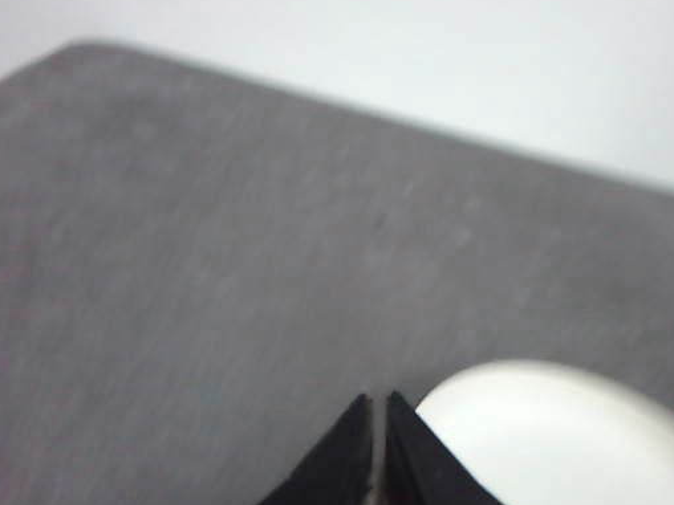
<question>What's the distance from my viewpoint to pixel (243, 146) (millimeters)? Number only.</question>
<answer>595</answer>
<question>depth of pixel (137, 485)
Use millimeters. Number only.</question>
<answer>261</answer>
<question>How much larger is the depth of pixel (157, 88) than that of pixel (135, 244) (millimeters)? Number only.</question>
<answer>255</answer>
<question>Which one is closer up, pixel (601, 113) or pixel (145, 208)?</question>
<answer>pixel (145, 208)</answer>
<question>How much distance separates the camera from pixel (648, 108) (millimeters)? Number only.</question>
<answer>701</answer>
